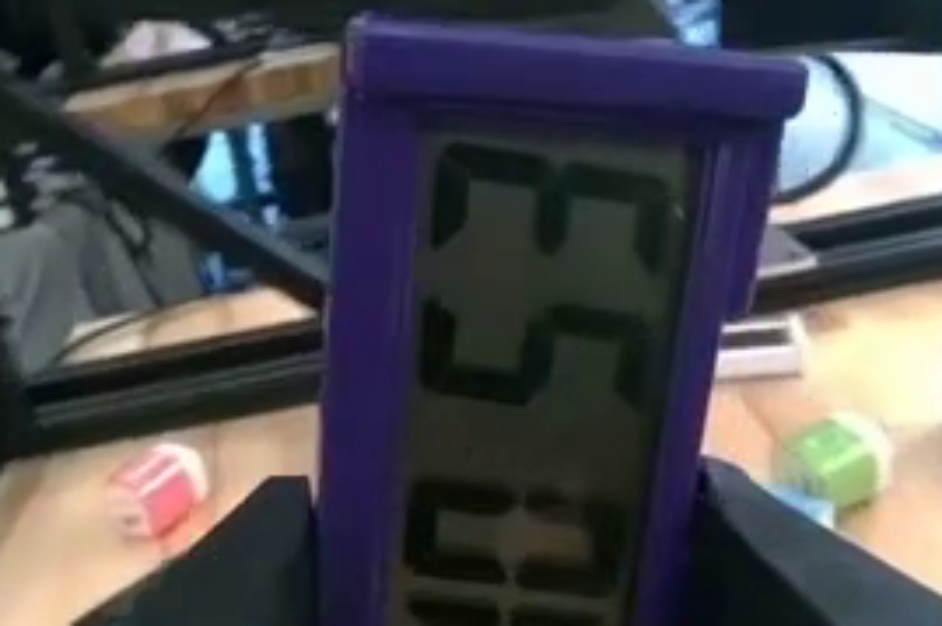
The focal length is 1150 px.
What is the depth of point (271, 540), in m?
0.089
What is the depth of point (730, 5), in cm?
19.9
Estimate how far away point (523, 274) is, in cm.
9.1
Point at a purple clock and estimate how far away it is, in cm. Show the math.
Position in the image: (558, 169)
Opposite edges: (326, 381), (706, 412)
Size in the image = sqrt((706 - 326)^2 + (412 - 381)^2) = 381 px
Real size: about 3.1 cm
Depth = focal length * real size / size in the image = 1150 * 3.1 / 381 = 9.4 cm
